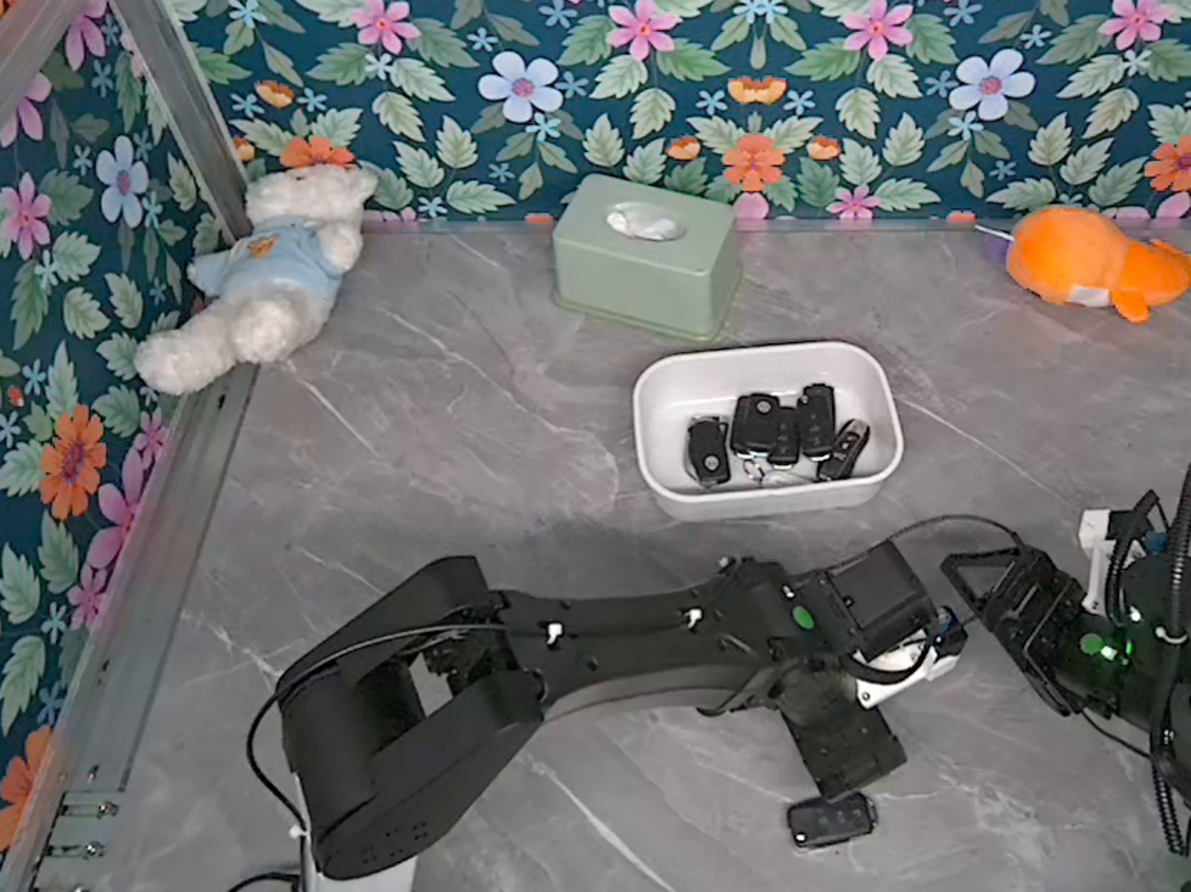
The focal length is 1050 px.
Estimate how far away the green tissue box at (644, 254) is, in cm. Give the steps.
Edges: (552, 245), (737, 263)
Physical size ≈ 19.4 cm
Apparent size = sqrt((737 - 552)^2 + (263 - 245)^2) = 186 px
Depth = focal length * physical size / apparent size = 1050 * 19.4 / 186 = 109.5 cm
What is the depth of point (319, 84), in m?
1.107
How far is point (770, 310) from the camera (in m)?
1.149
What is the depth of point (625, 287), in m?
1.091
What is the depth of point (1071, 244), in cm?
110.0
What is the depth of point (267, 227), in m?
1.109
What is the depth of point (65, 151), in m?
0.939
